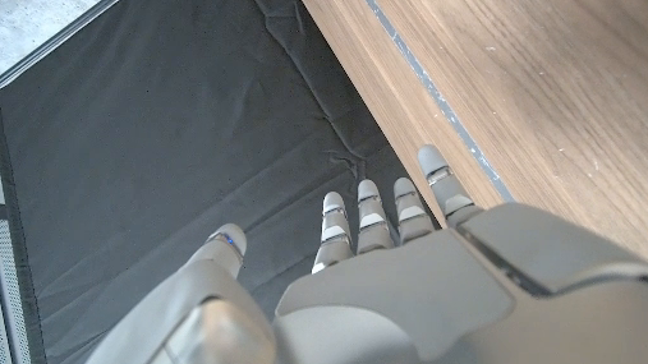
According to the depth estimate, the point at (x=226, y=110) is 68.2cm from the camera.
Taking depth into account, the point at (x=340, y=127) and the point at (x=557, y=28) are 48.6cm apart.
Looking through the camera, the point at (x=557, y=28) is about 15.6cm away.
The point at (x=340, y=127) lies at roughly 63.2cm from the camera.
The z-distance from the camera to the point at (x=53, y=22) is 86.6cm.
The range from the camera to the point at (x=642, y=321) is 4.3cm.
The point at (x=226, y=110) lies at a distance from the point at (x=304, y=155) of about 22.2cm.
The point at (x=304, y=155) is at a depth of 62.8cm.
